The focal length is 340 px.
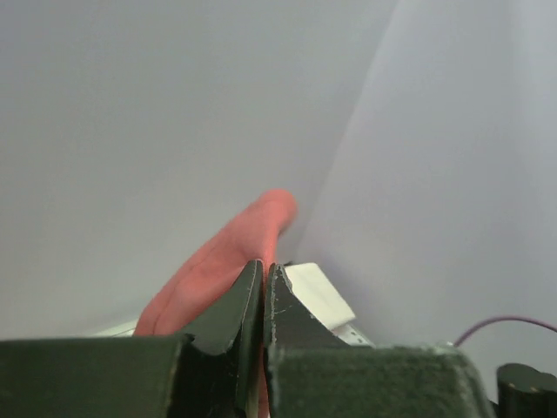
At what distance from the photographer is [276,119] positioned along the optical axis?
738 mm

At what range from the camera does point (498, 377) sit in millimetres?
447

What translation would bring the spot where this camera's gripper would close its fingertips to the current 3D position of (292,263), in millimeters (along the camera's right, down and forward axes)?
(38, 151, 1008)

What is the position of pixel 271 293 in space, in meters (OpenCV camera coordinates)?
(-0.004, 0.024, 0.102)

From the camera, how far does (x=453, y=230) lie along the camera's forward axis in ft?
2.626

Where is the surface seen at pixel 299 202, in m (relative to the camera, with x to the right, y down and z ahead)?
(0.045, -0.027, 0.990)

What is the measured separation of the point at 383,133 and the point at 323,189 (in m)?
0.249

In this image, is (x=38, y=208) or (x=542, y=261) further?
(x=542, y=261)

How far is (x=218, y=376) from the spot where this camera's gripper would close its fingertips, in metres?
0.100

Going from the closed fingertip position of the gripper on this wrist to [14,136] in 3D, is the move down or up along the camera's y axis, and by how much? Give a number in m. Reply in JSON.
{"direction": "up", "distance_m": 0.120}

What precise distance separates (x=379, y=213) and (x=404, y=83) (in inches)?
13.37

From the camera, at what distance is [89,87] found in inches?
17.79

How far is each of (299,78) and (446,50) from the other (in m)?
0.349

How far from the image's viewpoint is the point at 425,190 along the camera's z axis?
2.747ft

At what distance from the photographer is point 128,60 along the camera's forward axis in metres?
0.468

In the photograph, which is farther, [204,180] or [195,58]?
[204,180]

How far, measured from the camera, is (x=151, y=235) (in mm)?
666

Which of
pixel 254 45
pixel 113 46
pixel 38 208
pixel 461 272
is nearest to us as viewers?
pixel 113 46

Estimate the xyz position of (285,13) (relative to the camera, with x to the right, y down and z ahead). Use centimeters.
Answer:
(0.2, -35.7, 60.6)

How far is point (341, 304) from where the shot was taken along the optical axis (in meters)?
0.924

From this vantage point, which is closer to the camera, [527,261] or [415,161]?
[527,261]

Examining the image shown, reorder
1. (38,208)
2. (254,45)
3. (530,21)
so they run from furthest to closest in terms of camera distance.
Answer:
(530,21), (254,45), (38,208)

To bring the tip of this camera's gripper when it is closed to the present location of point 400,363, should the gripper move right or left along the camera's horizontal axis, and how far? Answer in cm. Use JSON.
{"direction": "right", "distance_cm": 1.9}

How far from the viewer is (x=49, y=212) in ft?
1.654

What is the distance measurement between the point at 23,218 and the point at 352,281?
81.1 centimetres

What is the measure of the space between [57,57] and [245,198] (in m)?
0.464

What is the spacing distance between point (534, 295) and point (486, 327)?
0.423 ft
